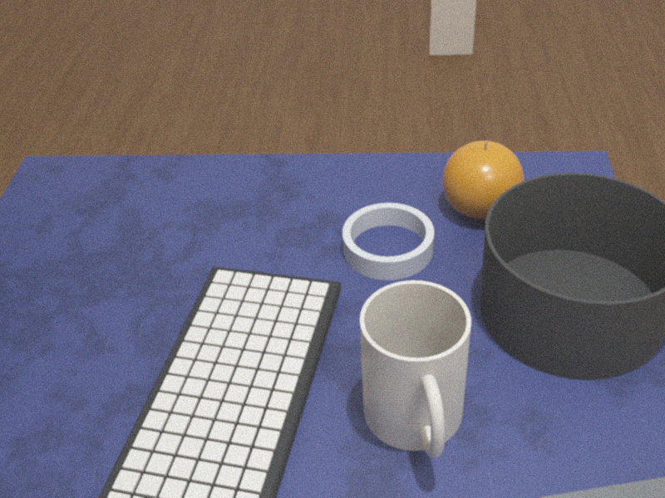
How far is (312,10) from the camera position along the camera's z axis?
9.825 ft

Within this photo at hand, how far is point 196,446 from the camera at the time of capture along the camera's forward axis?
2.049ft

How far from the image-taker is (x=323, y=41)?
110.44 inches

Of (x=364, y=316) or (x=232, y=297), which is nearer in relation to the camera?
(x=364, y=316)

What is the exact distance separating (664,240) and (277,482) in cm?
39.8

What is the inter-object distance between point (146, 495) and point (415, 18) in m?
2.559

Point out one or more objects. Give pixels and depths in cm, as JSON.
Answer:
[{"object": "mug", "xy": [410, 381], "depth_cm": 57.5}]

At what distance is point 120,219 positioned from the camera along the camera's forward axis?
34.29 inches

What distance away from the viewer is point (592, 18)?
2829 mm

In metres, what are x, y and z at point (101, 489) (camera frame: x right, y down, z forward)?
(-0.180, 0.187, 0.620)

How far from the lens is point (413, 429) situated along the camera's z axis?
2.011ft

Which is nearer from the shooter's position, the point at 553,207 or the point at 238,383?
the point at 238,383

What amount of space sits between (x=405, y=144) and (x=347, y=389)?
169.0 centimetres

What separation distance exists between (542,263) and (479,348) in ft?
0.418

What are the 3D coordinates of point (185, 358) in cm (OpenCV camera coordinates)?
(-12.8, 9.6, 69.6)

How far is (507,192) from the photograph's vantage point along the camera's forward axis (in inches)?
28.29

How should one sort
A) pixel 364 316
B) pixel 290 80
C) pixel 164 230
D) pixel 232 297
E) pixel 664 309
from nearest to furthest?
pixel 364 316 < pixel 664 309 < pixel 232 297 < pixel 164 230 < pixel 290 80

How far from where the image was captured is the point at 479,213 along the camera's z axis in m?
0.809
